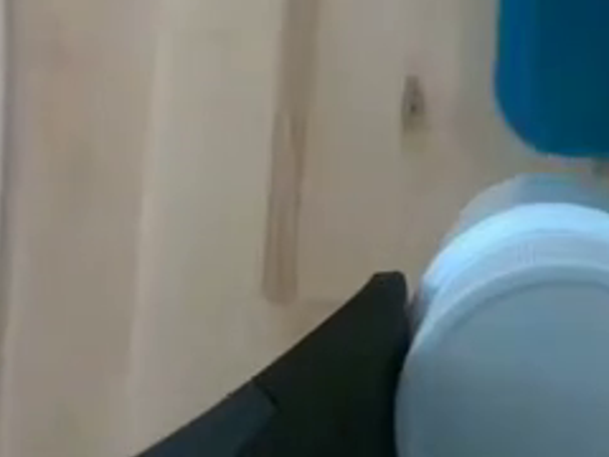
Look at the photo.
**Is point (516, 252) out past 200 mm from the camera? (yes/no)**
no

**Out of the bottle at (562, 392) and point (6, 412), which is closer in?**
the bottle at (562, 392)

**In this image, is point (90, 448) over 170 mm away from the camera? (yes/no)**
yes

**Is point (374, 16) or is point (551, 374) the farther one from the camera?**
Point (374, 16) is further away.

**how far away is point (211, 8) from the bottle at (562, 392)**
They're about 238 mm apart.

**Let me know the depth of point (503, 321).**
Its depth is about 84 mm.

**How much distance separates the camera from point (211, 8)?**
I'd estimate 295 mm.

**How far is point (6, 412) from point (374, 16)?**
Looks like 185 mm.

